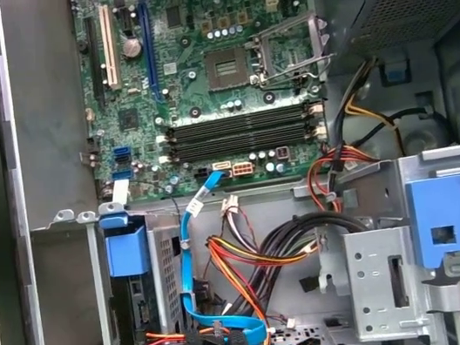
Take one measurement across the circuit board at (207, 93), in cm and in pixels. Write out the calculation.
Actual size ≈ 24.5 cm
Edges: (85, 102), (319, 85)
Size in pixels = sqrt((319 - 85)^2 + (102 - 85)^2) = 235 px
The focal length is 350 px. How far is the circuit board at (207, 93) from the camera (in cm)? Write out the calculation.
Distance from the camera = focal length * actual size / size in pixels = 350 * 24.5 / 235 = 36.5 cm
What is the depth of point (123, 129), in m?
0.369
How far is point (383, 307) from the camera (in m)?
0.188
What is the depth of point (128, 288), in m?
0.225
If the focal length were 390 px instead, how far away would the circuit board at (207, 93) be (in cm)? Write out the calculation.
Distance from the camera = focal length * actual size / size in pixels = 390 * 24.5 / 235 = 40.7 cm
